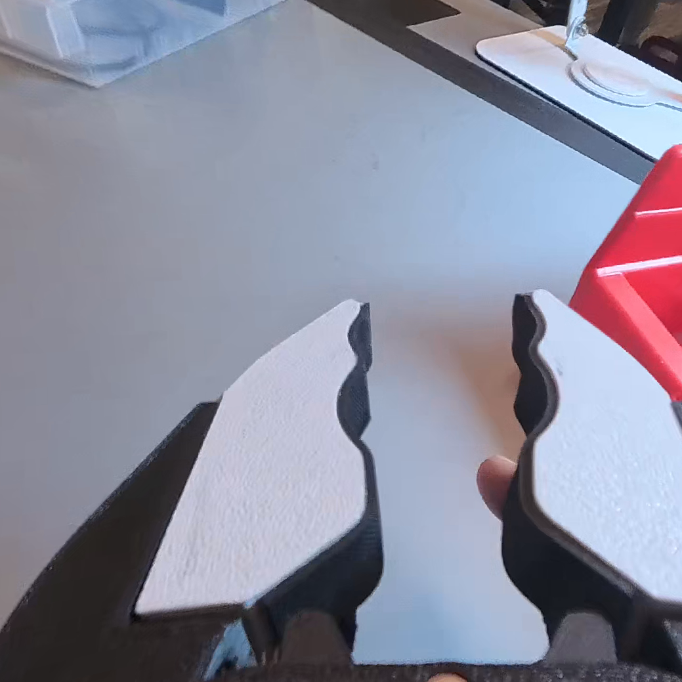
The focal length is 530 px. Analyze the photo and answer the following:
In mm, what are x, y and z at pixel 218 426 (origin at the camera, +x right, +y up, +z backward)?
(-18, -14, -93)

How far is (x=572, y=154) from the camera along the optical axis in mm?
357

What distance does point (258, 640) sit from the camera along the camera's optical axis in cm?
6.7

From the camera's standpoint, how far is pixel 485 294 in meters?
0.26

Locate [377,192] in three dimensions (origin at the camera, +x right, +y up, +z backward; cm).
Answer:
(2.7, 8.7, -31.1)

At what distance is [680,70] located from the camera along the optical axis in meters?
1.58

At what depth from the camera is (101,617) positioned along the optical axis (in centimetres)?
6.8

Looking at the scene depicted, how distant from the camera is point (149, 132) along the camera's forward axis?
33.5 centimetres

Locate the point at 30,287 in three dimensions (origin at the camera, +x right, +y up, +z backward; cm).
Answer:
(-12.2, 2.2, -25.2)

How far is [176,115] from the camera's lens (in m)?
0.35

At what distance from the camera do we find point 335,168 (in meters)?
0.33

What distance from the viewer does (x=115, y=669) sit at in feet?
0.20
